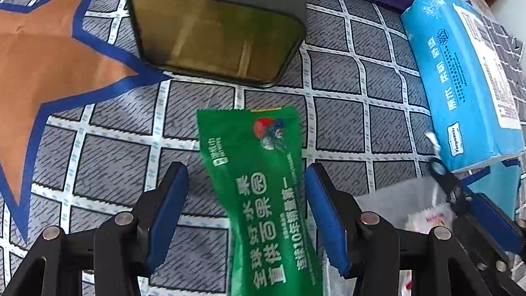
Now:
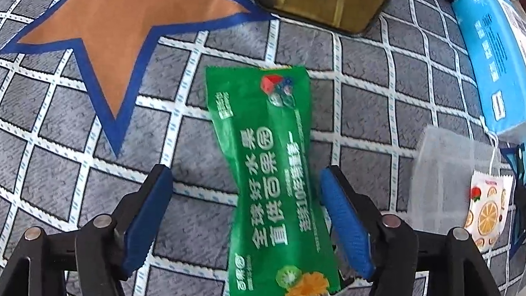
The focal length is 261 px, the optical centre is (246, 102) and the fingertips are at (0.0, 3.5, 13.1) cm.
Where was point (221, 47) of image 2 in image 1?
[107, 123]
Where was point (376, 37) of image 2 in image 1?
[294, 81]
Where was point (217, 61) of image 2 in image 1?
[101, 142]
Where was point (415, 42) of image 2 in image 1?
[347, 79]
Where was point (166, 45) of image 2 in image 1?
[53, 126]
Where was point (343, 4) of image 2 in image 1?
[250, 49]
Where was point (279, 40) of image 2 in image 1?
[168, 107]
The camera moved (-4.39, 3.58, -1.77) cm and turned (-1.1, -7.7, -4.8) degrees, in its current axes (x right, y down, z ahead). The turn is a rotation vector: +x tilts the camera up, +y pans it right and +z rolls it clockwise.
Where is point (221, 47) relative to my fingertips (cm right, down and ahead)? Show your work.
Same point in image 1: (107, 123)
Lens distortion: too large to triangulate
Depth: about 15.1 cm
Right of the camera = (x - centre x) * depth / focal length = (221 - 246) * 15.1 / 261 = -1.4 cm
Down from the camera = (y - centre y) * depth / focal length = (47 - 102) * 15.1 / 261 = -3.2 cm
From the fingertips = (right, down, depth) - fingertips = (-1.4, -3.2, 15.1) - (0.0, 3.5, 13.1) = (-1.4, -6.7, 2.0) cm
Would the fingertips close on that exact spot? no
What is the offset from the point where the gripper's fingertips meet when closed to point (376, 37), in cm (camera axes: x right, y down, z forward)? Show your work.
Same point in image 1: (294, 81)
Lens distortion: too large to triangulate
Depth: about 17.2 cm
Right of the camera: about 9.6 cm
Down from the camera: about -4.8 cm
From the fingertips = (right, down, depth) - fingertips = (9.6, -4.8, 17.2) - (0.0, 3.5, 13.1) = (9.6, -8.3, 4.1) cm
Would the fingertips close on that exact spot? no
